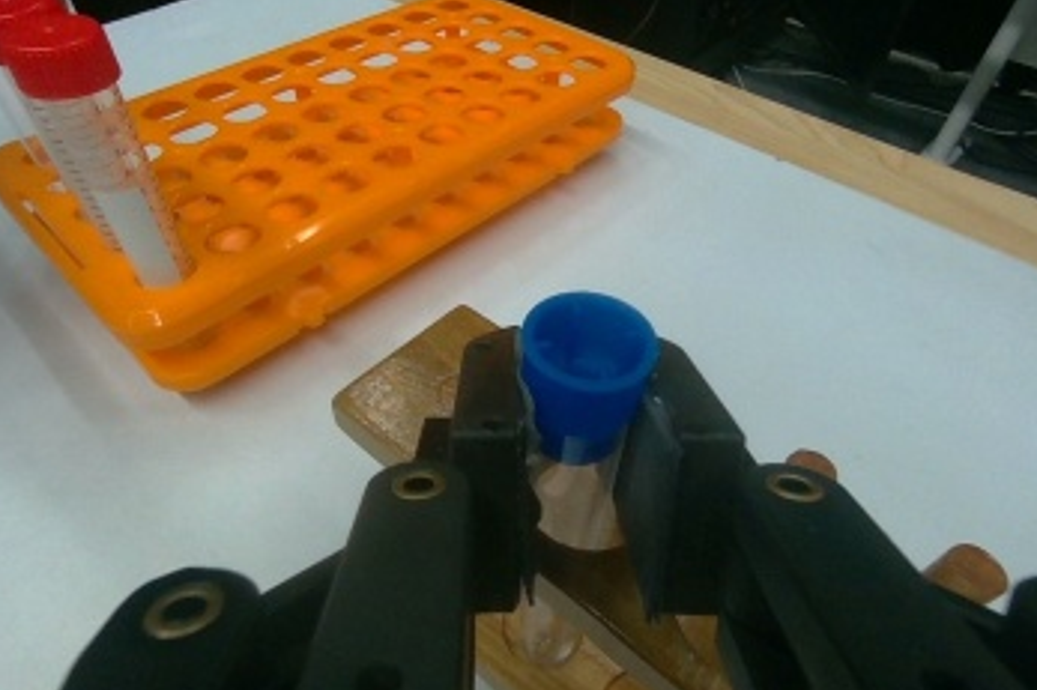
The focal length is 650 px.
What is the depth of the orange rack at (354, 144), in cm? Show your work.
Real size ≈ 23.6 cm
Edge pixels: (67, 280), (632, 77)
Size in pixels = √((632 − 67)² + (280 − 77)²) = 600 px
Depth = focal length × real size ÷ size in pixels = 650 × 23.6 ÷ 600 = 25.6 cm
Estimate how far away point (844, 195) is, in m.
0.310
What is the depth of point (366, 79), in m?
0.278
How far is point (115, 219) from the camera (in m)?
0.172
